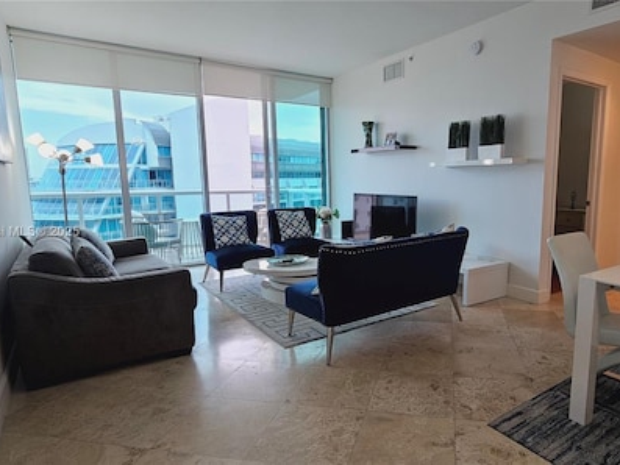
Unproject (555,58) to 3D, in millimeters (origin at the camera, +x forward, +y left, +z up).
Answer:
(3297, -2052, 1462)

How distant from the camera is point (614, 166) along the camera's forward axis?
4.09 m

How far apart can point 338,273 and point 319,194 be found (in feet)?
14.2

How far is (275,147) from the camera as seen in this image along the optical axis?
20.7ft

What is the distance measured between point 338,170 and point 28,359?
15.3 feet

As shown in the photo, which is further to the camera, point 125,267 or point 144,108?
point 144,108

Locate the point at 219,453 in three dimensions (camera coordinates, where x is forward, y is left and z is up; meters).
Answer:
(1.95, 0.38, -0.96)

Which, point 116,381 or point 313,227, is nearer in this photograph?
point 116,381

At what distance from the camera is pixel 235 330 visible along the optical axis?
3.47 meters

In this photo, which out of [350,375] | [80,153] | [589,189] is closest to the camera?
[350,375]

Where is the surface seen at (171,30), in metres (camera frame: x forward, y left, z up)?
(4.58, 1.35, 2.03)

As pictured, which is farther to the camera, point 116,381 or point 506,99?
point 506,99

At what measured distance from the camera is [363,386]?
2.43 m

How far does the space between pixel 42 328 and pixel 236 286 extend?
224cm

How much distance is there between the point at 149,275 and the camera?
113 inches

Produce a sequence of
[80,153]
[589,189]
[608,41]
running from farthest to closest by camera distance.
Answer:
1. [80,153]
2. [589,189]
3. [608,41]

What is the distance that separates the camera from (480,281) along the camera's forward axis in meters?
3.73

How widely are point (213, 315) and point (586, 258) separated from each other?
2.93 m

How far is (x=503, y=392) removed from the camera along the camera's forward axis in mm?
2224

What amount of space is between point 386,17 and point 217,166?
310 cm

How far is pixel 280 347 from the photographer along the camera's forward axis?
3.07 metres

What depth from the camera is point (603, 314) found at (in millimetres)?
2037

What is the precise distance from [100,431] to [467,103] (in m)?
3.89
